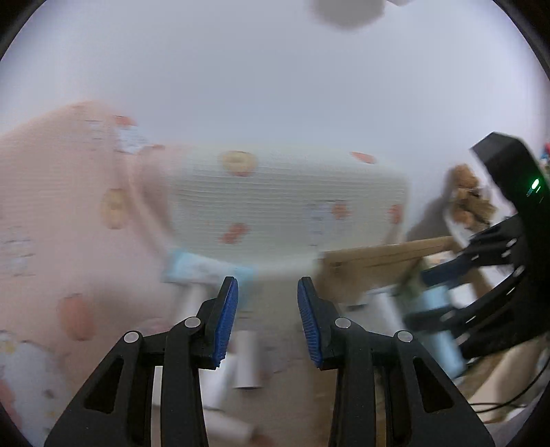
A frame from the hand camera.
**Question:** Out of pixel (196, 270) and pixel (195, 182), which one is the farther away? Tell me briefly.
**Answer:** Probably pixel (196, 270).

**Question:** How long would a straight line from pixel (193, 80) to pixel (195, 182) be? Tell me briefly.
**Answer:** Best guess: 227 millimeters.

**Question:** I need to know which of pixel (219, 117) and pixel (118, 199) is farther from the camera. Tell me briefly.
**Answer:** Pixel (219, 117), it's more distant.

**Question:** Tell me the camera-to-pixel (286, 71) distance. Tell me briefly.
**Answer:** Maybe 356 millimeters.

